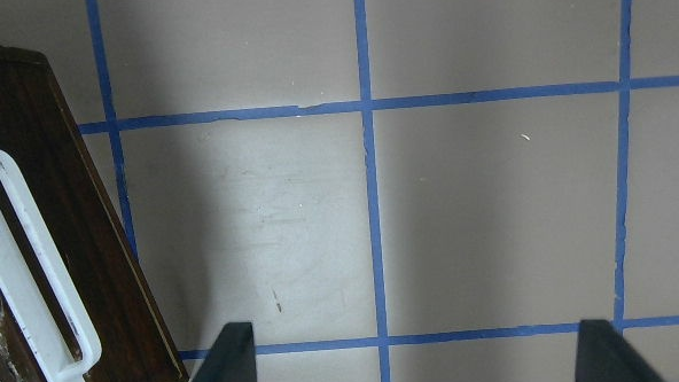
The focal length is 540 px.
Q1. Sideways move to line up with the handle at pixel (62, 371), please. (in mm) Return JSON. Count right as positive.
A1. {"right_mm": -231}

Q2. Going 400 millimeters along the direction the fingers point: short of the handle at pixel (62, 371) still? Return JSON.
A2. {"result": false}

